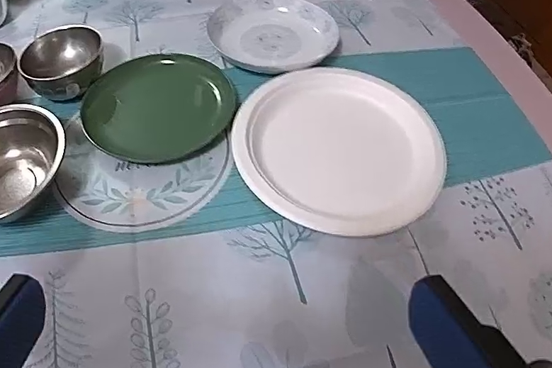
The white plate at column 338, row 151 measures 22.4 cm across.
The vector from the white plate at column 338, row 151 to the green plate at column 161, row 106 has a length of 20.3 cm.
Relative to the camera, the white plate at column 338, row 151 sits at a depth of 44.6 cm.
The green plate at column 161, row 106 lies at roughly 48.8 cm from the camera.
The physical width of the green plate at column 161, row 106 comes out to 17.6 cm.
